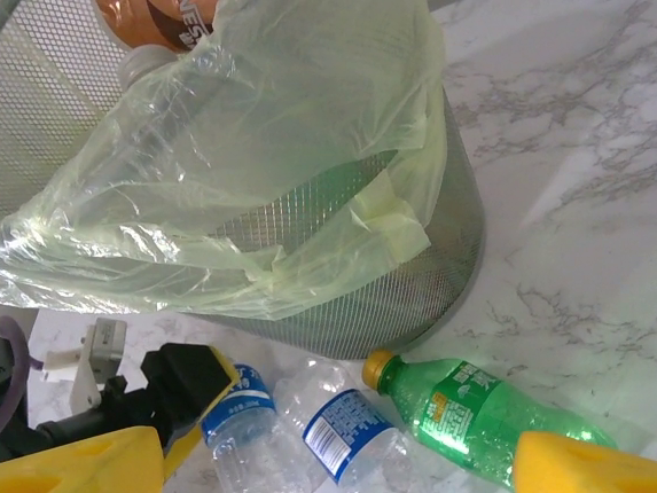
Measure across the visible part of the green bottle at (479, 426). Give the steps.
Actual size ≈ 5.9 cm
Endpoints: (460, 467), (502, 380)
Size in pixels = sqrt((502 - 460)^2 + (467 - 380)^2) = 97 px
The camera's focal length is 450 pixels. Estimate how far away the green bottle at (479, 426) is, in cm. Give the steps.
Distance = focal length * actual size / size in pixels = 450 * 5.9 / 97 = 27.4 cm
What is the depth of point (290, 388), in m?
0.375
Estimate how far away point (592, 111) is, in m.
0.358
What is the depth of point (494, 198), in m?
0.374
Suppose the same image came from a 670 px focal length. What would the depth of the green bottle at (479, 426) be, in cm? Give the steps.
Distance = focal length * actual size / size in pixels = 670 * 5.9 / 97 = 40.8 cm
